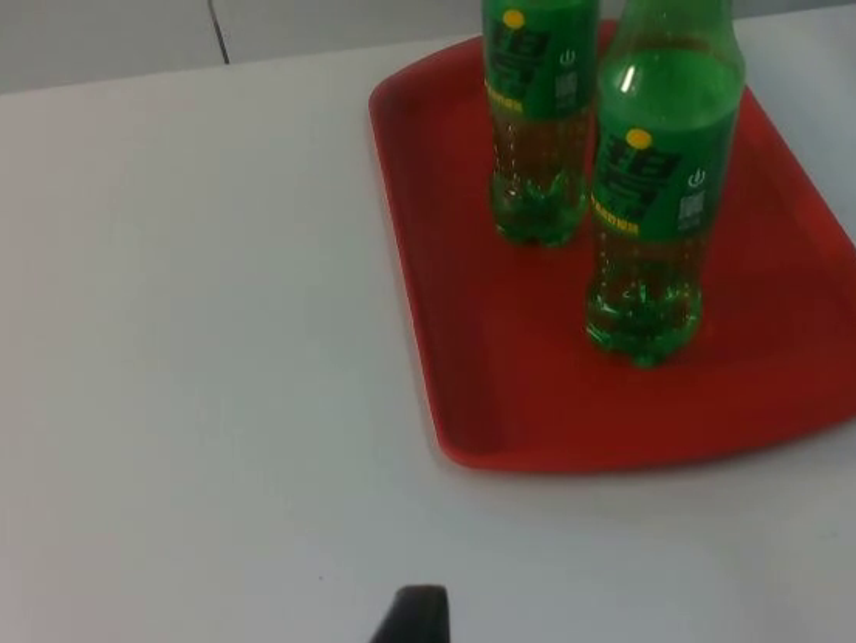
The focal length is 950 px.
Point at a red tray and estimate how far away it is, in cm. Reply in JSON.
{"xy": [802, 347], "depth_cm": 51.5}
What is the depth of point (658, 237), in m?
0.443
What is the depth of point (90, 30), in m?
0.688
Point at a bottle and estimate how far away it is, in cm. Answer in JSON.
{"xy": [672, 76], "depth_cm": 38.3}
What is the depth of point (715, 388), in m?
0.500
